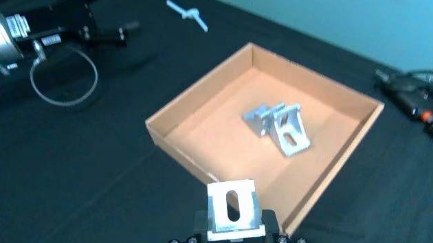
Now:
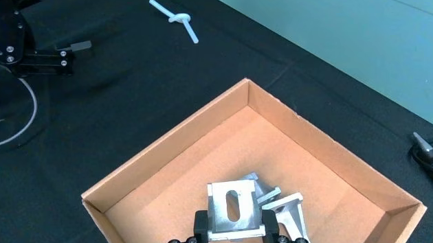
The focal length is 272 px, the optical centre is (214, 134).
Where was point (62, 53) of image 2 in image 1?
[120, 30]
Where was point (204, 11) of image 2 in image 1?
[208, 8]
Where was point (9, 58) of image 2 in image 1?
[87, 35]
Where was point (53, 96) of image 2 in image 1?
[102, 75]
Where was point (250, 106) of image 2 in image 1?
[255, 67]
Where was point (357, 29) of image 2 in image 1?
[332, 18]
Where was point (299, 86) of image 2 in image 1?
[289, 51]
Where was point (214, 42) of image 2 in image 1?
[220, 28]
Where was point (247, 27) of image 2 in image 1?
[244, 16]
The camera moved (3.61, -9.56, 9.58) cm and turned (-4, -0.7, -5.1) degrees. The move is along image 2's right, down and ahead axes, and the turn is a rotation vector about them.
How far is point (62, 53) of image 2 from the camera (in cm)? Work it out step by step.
In image 1: (120, 30)
Lens distortion: small
Without the rotation = (120, 30) rotated by (4, 0.7, 5.1) degrees = (132, 0)
Disparity in x = 132 - 62 = 70 px
Pixels from centre = 132 - 214 = -82 px
Depth = (focal length * move right - pixels from centre * move ahead) / disparity = (272 * 3.61 - (-82) * 9.58) / 70 = (981.92 - (-785.56)) / 70 = 1767.48 / 70 = 25.2 cm
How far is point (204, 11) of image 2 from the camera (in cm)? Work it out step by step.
In image 1: (208, 8)
Lens distortion: small
Without the rotation = (208, 8) rotated by (4, 0.7, 5.1) degrees = (224, -16)
Disparity in y = -16 - 11 = -27 px
Pixels from centre = -16 - 134 = -150 px
Depth = (focal length * move down - pixels from centre * move ahead) / disparity = (272 * (-9.56) - (-150) * 9.58) / (-27) = (-2600.32 - (-1437)) / (-27) = -1163.32 / (-27) = 43.1 cm
